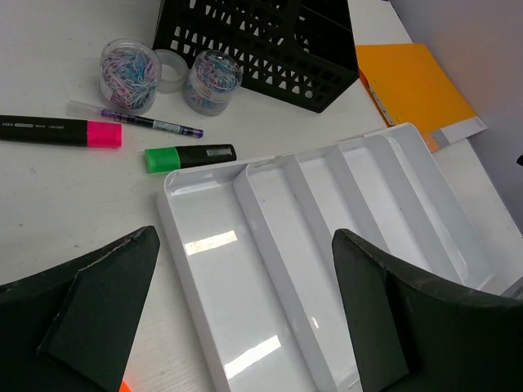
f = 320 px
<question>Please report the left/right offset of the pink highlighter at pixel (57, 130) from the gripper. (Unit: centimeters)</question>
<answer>About 18cm left.</answer>
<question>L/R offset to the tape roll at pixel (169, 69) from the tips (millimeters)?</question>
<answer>For the tape roll at pixel (169, 69): 104mm left.</answer>
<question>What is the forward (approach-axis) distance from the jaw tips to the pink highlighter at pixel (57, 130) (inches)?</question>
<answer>6in ahead.</answer>
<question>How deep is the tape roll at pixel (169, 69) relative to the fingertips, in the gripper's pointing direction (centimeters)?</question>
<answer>Approx. 29cm.</answer>
